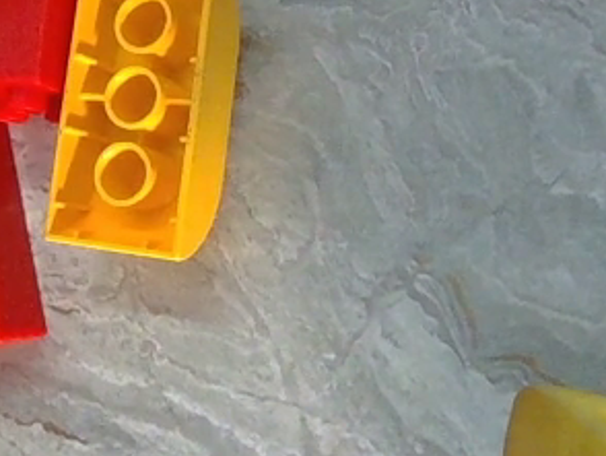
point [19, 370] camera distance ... 7.6 in
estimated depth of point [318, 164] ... 6.9 in
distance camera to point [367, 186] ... 6.8 in
